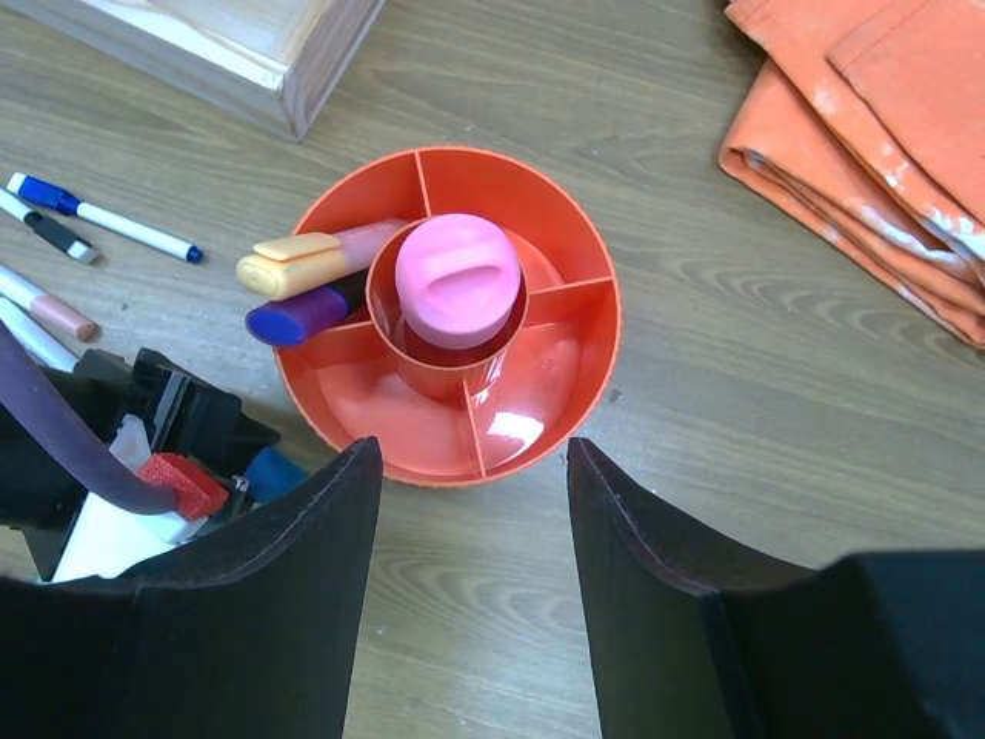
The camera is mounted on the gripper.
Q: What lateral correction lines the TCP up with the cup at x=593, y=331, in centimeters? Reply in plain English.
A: The left/right gap between the gripper fingers and the cup at x=593, y=331 measures 5.4 cm to the right.
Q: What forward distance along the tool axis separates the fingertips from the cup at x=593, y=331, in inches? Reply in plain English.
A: The forward distance from the fingertips along the gripper's pointing direction to the cup at x=593, y=331 is 4.9 in.
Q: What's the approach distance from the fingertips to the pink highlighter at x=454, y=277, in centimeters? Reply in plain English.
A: The gripper's remaining advance to be level with the pink highlighter at x=454, y=277 is 6.6 cm.
